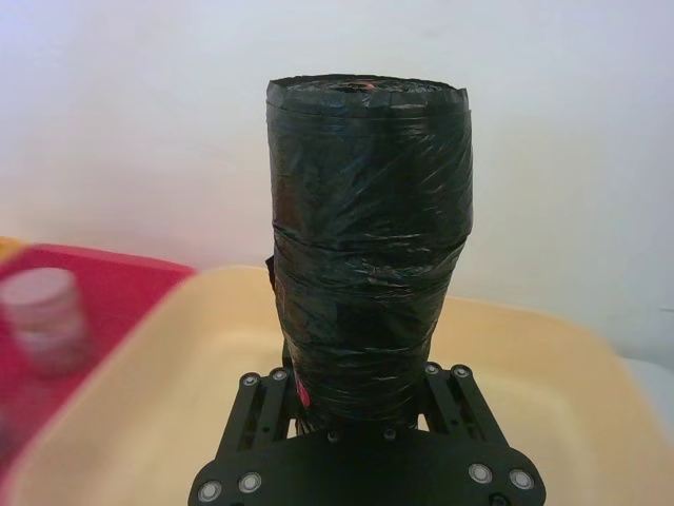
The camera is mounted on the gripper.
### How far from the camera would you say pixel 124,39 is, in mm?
365 millimetres

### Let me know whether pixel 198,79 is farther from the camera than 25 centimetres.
yes

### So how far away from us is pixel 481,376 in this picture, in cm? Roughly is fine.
38 centimetres

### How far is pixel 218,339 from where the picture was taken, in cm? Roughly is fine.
40 centimetres

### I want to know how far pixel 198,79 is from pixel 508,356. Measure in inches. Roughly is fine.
15 inches

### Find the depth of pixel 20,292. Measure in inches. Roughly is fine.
13 inches

